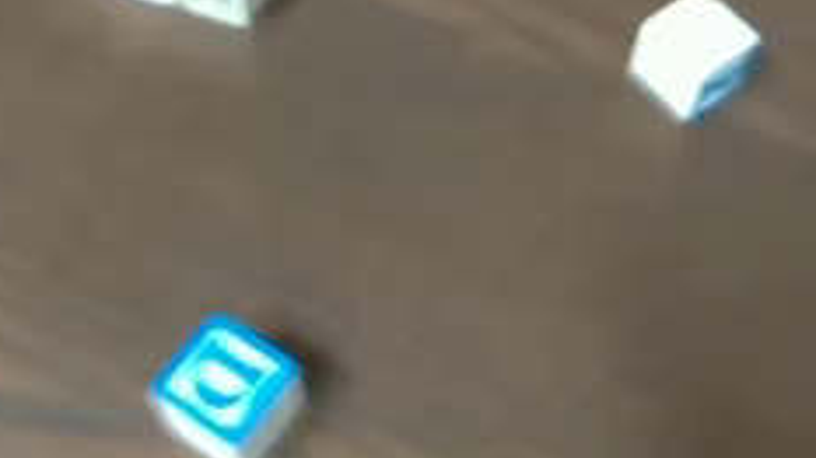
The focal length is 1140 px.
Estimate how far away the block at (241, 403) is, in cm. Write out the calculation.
Real size ~ 3.6 cm
Opposite edges: (181, 358), (282, 433)
Apparent size = sqrt((282 - 181)**2 + (433 - 358)**2) = 126 px
Depth = focal length * real size / apparent size = 1140 * 3.6 / 126 = 32.6 cm
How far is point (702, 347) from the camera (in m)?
0.36
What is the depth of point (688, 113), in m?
0.41
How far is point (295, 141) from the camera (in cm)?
39.9
